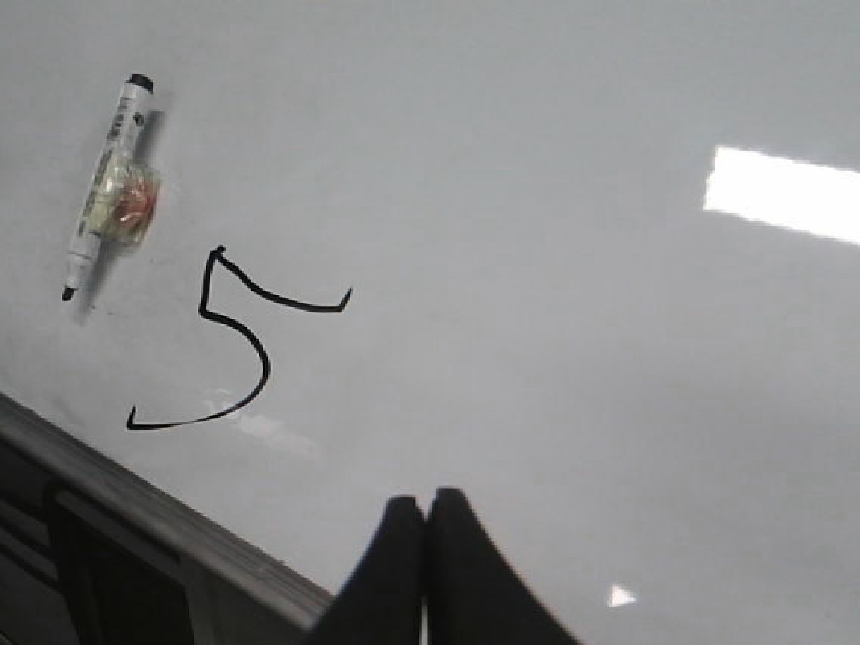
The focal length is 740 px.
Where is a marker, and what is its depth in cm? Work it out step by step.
Location: (102, 200)
Opposite edges: (68, 298), (143, 76)
Size in pixels = √((143 − 68)² + (298 − 76)²) = 234 px
Physical size ≈ 13.3 cm
Distance = focal length × physical size ÷ size in pixels = 740 × 13.3 ÷ 234 = 42.1 cm
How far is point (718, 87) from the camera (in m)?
0.32
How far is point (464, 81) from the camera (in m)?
0.37
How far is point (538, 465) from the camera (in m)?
0.31
